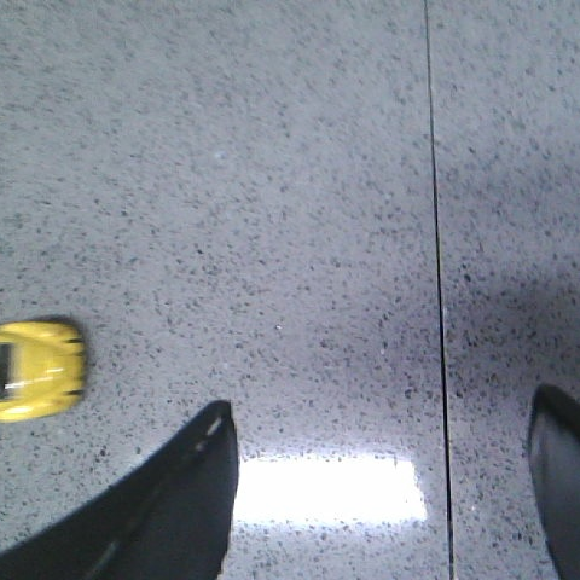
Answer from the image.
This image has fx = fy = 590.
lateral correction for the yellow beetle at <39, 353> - Left
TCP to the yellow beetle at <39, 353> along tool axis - 15.1 centimetres
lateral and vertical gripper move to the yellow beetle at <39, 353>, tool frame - Left by 16.3 centimetres, then down by 6.2 centimetres
